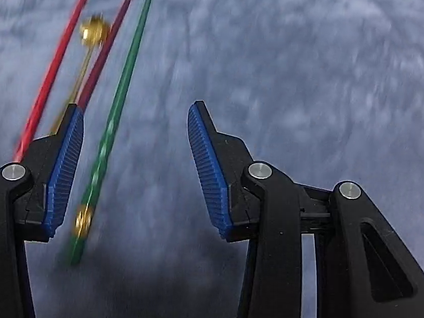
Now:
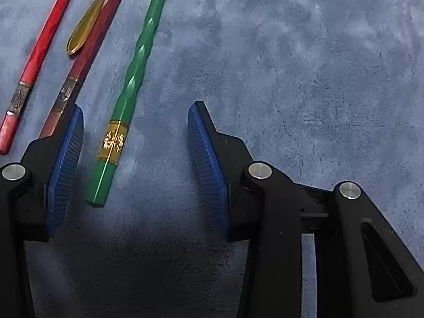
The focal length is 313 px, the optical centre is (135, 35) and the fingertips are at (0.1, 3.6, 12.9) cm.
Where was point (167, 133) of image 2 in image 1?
[124, 215]
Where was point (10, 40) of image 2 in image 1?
[0, 133]
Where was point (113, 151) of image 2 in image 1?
[83, 228]
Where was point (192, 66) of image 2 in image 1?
[144, 161]
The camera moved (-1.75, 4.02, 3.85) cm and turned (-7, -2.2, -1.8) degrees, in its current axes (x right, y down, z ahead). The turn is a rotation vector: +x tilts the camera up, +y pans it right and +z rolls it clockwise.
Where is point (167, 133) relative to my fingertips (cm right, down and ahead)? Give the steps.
Same point in image 1: (124, 215)
Lens distortion: too large to triangulate
Estimated depth ≈ 13.4 cm
Right of the camera ≈ 1.5 cm
Down from the camera ≈ 4.4 cm
Offset = (right, down, depth) - fingertips = (1.5, 4.4, 13.4) - (0.1, 3.6, 12.9) = (1.4, 0.8, 0.5) cm
Between the fingers? yes
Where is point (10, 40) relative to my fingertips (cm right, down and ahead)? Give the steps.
Same point in image 1: (0, 133)
Lens distortion: too large to triangulate
Estimated depth ≈ 18.2 cm
Right of the camera ≈ -7.7 cm
Down from the camera ≈ 0.3 cm
Offset = (right, down, depth) - fingertips = (-7.7, 0.3, 18.2) - (0.1, 3.6, 12.9) = (-7.8, -3.3, 5.3) cm
Between the fingers? no
